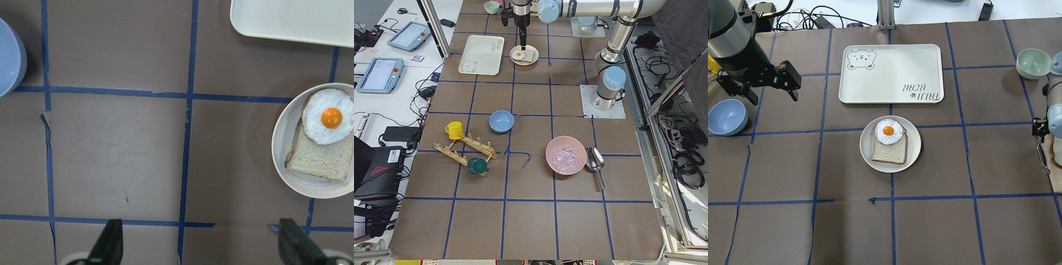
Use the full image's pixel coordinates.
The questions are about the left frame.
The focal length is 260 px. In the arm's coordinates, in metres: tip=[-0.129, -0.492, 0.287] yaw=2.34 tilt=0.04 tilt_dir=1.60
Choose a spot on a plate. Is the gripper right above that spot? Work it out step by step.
Plate: pixel (281, 148)
Spot straight below the gripper: (182, 143)
Offset right in the picture: about 0.172 m
Offset up in the picture: about -0.011 m
Picture right, in the arm's axes = (cos(yaw), sin(yaw)) = (cos(2.34), sin(2.34)) = (-0.696, 0.718)
Picture up, in the arm's axes = (-sin(yaw), cos(yaw)) = (-0.718, -0.696)
Move = offset right * picture right + offset up * picture up = 0.172 * (-0.696, 0.718) + (-0.011) * (-0.718, -0.696) = (-0.112, 0.131) m
New position = tip + move = (-0.129, -0.492) + (-0.112, 0.131) = (-0.241, -0.361) m
Distance to move = sqrt((-0.112)^2 + 0.131^2) = 0.172 m
Lined up (within 0.02 m)? 0.172 >= 0.02, so no
